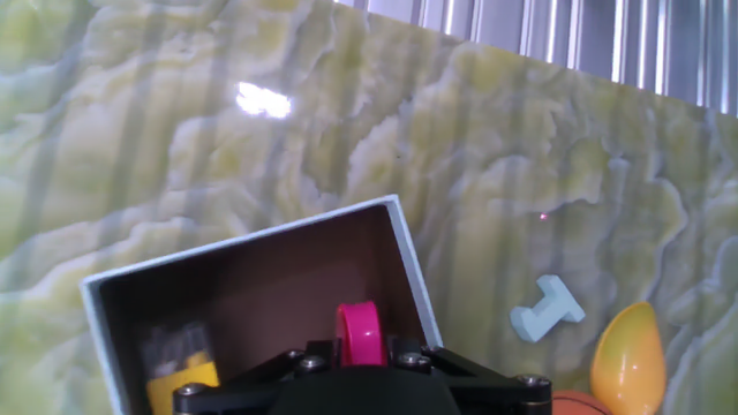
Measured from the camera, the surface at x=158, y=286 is 28 centimeters away.
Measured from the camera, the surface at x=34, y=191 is 28 centimeters away.
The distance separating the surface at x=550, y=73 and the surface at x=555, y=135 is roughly 5 centimeters.
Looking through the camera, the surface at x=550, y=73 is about 37 centimeters away.
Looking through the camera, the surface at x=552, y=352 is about 35 centimeters away.
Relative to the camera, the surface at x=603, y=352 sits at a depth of 33 centimeters.
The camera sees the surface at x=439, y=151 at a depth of 34 centimeters.
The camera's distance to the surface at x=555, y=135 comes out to 37 centimeters.
